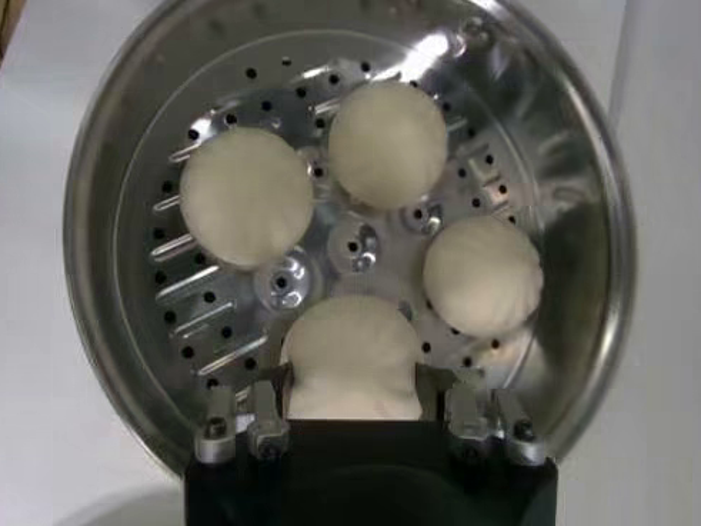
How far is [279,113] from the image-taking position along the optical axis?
29.4cm

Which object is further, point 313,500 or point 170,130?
point 170,130

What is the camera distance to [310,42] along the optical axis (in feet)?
1.00

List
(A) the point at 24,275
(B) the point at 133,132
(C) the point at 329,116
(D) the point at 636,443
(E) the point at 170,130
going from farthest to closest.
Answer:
(D) the point at 636,443
(A) the point at 24,275
(C) the point at 329,116
(E) the point at 170,130
(B) the point at 133,132

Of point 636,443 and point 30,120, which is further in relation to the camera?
point 636,443

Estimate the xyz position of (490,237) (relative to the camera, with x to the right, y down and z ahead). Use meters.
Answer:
(0.083, -0.015, 0.284)

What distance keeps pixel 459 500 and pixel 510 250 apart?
0.595 ft

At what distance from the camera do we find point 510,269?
0.936 ft

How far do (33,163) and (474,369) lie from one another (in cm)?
39.2

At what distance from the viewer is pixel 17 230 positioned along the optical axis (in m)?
0.38

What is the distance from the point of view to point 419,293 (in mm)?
312

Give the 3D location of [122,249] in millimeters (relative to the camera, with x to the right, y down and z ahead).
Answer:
(-122, -7, 247)

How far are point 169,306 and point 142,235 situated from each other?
0.04 meters

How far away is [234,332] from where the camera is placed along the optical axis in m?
0.28

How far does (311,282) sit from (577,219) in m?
0.16

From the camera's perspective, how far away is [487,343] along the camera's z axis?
1.019 feet

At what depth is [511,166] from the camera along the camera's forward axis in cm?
32.2

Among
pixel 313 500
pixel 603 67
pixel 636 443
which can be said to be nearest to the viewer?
pixel 313 500

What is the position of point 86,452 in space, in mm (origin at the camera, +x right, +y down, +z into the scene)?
(-217, 156, 377)

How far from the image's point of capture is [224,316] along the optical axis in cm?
27.6

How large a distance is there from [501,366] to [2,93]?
0.46m

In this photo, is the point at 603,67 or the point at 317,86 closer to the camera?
the point at 317,86

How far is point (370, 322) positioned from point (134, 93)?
161mm
